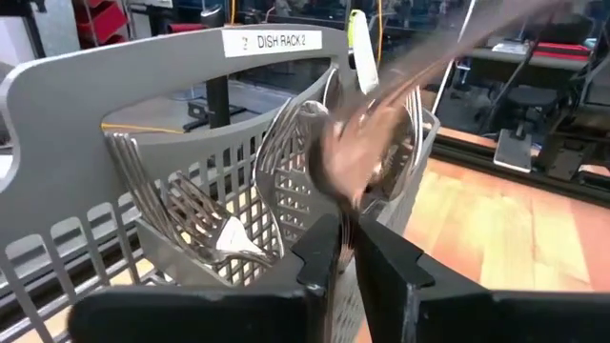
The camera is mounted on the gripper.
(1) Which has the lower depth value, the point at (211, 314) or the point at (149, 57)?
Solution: the point at (211, 314)
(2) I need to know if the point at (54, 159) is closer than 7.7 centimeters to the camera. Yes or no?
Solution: no
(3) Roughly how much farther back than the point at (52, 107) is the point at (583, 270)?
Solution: about 21.8 centimeters
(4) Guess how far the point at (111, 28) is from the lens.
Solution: about 322.2 centimeters
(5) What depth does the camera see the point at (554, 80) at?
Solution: about 65.5 centimeters
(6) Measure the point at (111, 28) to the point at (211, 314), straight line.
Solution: about 410.8 centimeters
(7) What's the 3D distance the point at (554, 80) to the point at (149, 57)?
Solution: about 81.4 centimeters
